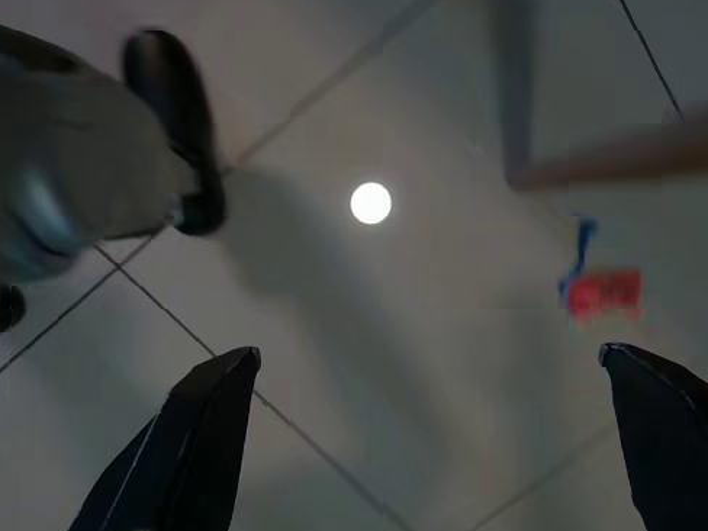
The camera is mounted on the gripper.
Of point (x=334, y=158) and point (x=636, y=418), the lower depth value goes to point (x=636, y=418).
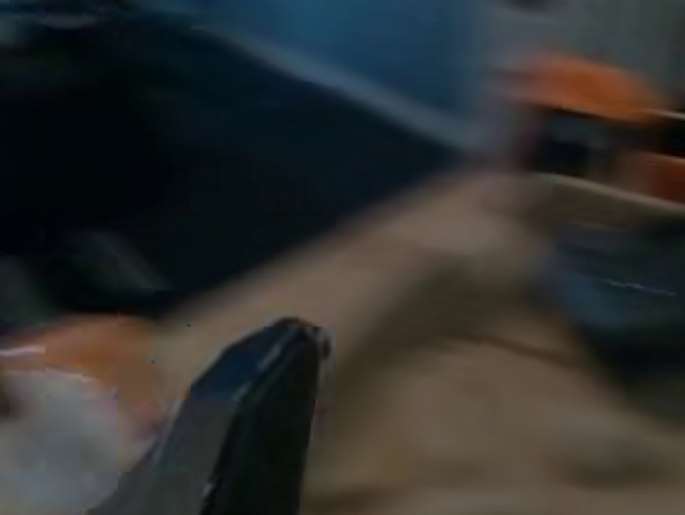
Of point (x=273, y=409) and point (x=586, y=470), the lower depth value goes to point (x=273, y=409).
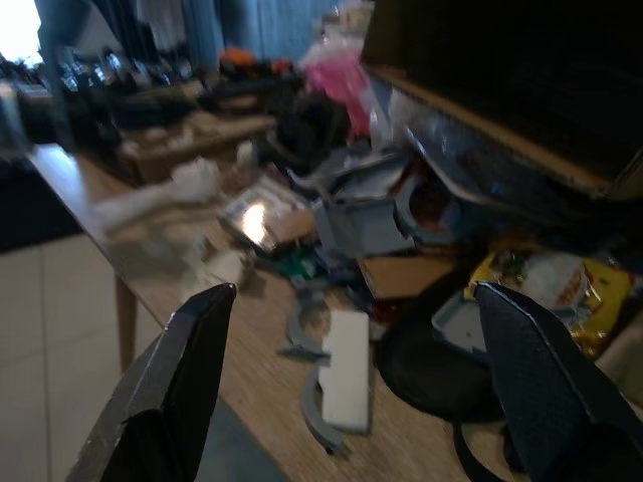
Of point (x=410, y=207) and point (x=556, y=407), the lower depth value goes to point (x=556, y=407).
